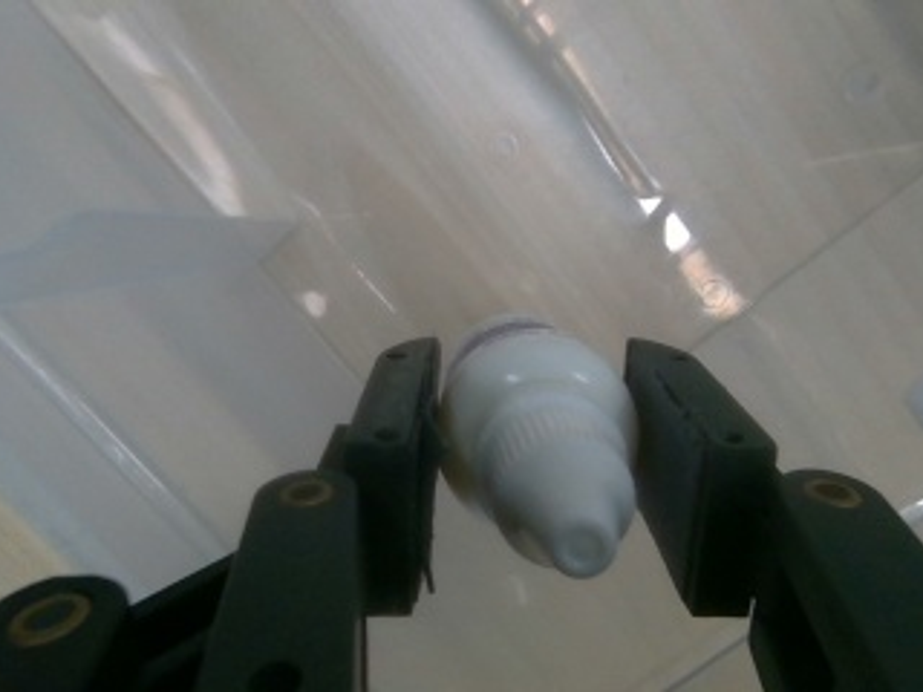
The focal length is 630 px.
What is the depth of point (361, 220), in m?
0.164
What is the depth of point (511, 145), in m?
0.160
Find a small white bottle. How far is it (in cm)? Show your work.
Location: (537, 407)
Edges: (451, 446), (633, 446)
Span in pixels = 633 - 451 = 182 px
Physical span ~ 2.5 cm
Distance from the camera = focal length * physical span / span in pixels = 630 * 2.5 / 182 = 8.7 cm
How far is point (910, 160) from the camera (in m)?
0.161
